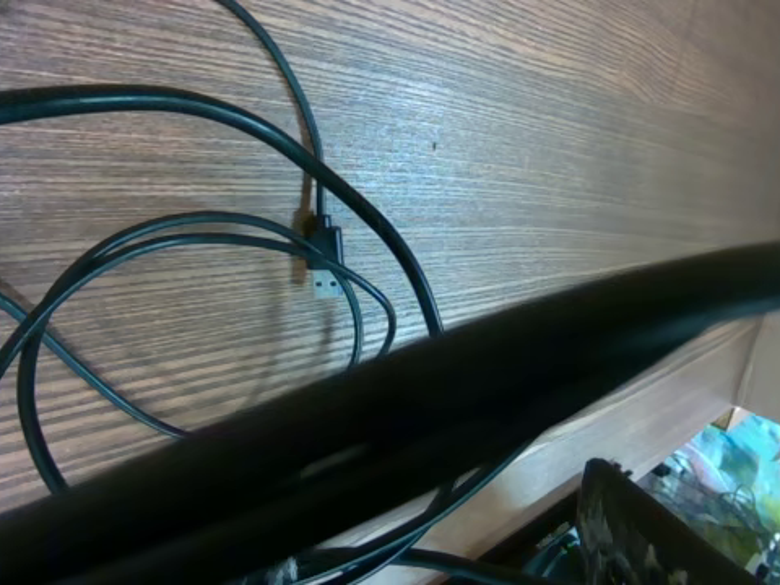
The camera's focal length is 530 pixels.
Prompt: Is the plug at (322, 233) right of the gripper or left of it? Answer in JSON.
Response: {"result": "left"}

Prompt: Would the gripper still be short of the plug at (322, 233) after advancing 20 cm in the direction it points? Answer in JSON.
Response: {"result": false}

